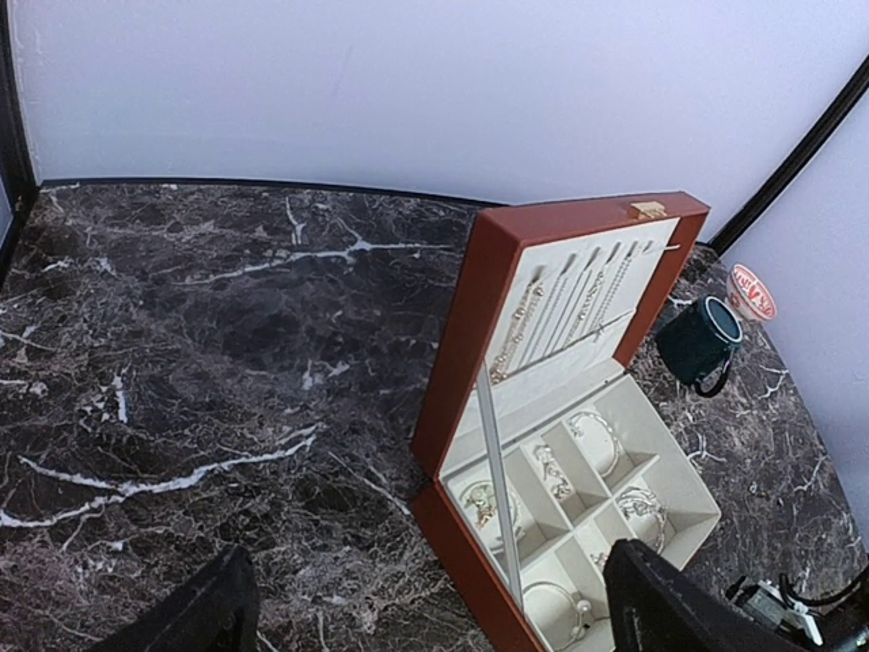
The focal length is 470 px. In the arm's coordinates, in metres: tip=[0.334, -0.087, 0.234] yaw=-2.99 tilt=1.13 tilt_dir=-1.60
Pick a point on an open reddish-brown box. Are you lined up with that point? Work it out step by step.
Open reddish-brown box: at (469, 328)
Spot straight below the gripper: (308, 617)
Offset right in the picture: about 0.041 m
Offset up in the picture: about 0.121 m
Picture right, in the arm's axes = (cos(yaw), sin(yaw)) = (cos(-2.99), sin(-2.99)) = (-0.989, -0.151)
Picture up, in the arm's axes = (-sin(yaw), cos(yaw)) = (0.151, -0.989)
Move = offset right * picture right + offset up * picture up = 0.041 * (-0.989, -0.151) + 0.121 * (0.151, -0.989) = (-0.022, -0.126) m
New position = tip + move = (0.334, -0.087) + (-0.022, -0.126) = (0.312, -0.213) m
Distance to move = sqrt((-0.022)^2 + (-0.126)^2) = 0.128 m
Lined up (within 0.02 m)? 0.128 >= 0.02, so no
